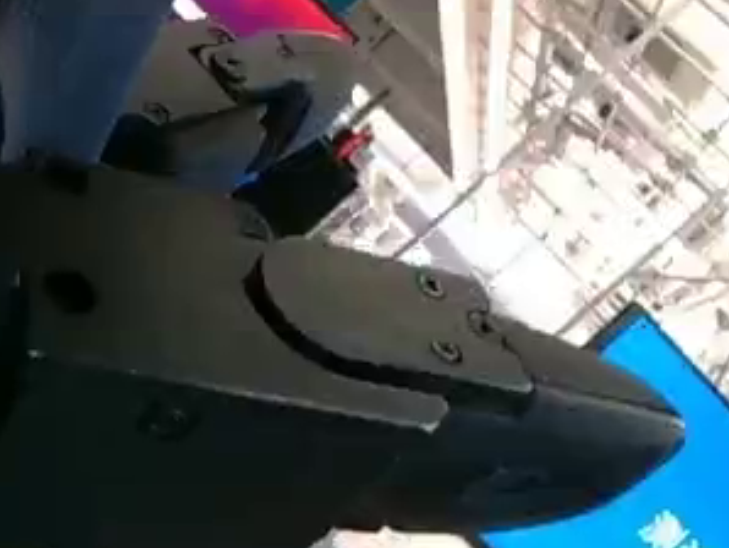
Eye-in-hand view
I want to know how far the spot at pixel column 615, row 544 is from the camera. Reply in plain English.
From where the picture was taken, the spot at pixel column 615, row 544 is about 1.134 metres away.
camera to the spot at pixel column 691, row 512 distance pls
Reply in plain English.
The depth at the spot at pixel column 691, row 512 is 1.150 metres.
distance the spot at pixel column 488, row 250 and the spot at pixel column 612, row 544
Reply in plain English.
The distance separating the spot at pixel column 488, row 250 and the spot at pixel column 612, row 544 is roughly 3.634 metres.
